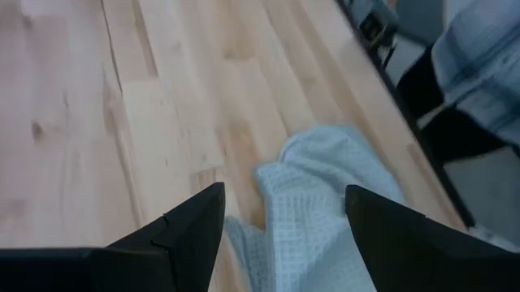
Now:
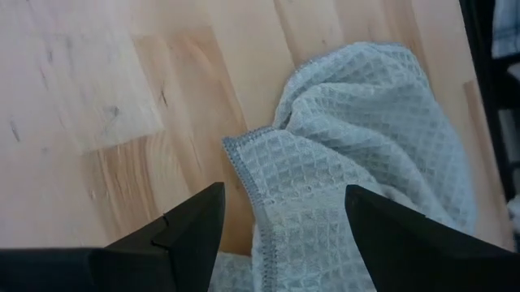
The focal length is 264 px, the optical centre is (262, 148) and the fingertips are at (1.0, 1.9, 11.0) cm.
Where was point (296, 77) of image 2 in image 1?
[288, 140]
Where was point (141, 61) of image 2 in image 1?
[216, 137]
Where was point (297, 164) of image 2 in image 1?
[287, 178]
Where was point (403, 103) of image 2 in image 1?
[344, 150]
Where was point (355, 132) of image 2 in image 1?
[319, 164]
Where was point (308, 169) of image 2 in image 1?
[294, 181]
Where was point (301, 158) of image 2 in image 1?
[290, 175]
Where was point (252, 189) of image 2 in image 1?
[265, 192]
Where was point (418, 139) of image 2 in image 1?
[358, 169]
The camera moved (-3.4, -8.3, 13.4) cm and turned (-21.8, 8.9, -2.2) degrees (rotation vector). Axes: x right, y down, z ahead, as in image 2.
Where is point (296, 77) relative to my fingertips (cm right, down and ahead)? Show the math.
Same point in image 1: (288, 140)
Lens distortion: small
With the camera's turn undone = (288, 140) rotated by (21.8, -8.9, 2.2) degrees = (249, 33)
Shift in x = 249 - 296 = -47 px
Pixels from centre = 249 - 262 = -13 px
Depth = (focal length * move right - pixels from centre * move ahead) / shift = (264 * (-3.4) - (-13) * 13.4) / (-47) = (-897.6 - (-174.2)) / (-47) = -723.4 / (-47) = 15.4 cm
Right of the camera = (x - centre x) * depth / focal length = (296 - 262) * 15.4 / 264 = 2.0 cm
Down from the camera = (y - centre y) * depth / focal length = (77 - 148) * 15.4 / 264 = -4.1 cm
Offset = (right, down, depth) - fingertips = (2.0, -4.1, 15.4) - (1.0, 1.9, 11.0) = (1.0, -6.0, 4.4) cm
Between the fingers? no
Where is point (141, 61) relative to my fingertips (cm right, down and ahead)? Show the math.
Same point in image 1: (216, 137)
Lens distortion: small
With the camera's turn undone = (216, 137) rotated by (21.8, -8.9, 2.2) degrees = (167, 23)
Shift in y = 23 - 61 = -38 px
Pixels from centre = 23 - 148 = -125 px
Depth = (focal length * move down - pixels from centre * move ahead) / shift = (264 * (-8.3) - (-125) * 13.4) / (-38) = (-2191.2 - (-1675)) / (-38) = -516.2 / (-38) = 13.6 cm
Right of the camera = (x - centre x) * depth / focal length = (141 - 262) * 13.6 / 264 = -6.2 cm
Down from the camera = (y - centre y) * depth / focal length = (61 - 148) * 13.6 / 264 = -4.5 cm
Offset = (right, down, depth) - fingertips = (-6.2, -4.5, 13.6) - (1.0, 1.9, 11.0) = (-7.2, -6.4, 2.6) cm
Between the fingers? no
